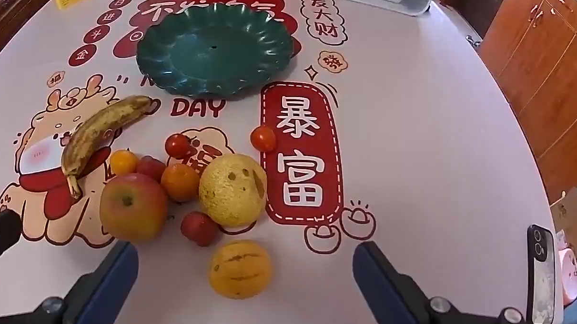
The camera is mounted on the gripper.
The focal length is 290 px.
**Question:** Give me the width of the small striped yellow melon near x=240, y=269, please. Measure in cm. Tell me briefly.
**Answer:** Just about 5.3 centimeters.

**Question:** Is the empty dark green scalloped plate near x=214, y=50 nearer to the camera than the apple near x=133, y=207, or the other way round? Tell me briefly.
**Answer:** Closer: the apple

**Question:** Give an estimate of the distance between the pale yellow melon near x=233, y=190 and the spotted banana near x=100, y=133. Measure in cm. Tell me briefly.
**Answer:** Around 19.3 centimeters.

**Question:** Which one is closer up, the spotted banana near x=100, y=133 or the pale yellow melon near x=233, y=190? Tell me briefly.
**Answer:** The pale yellow melon is in front.

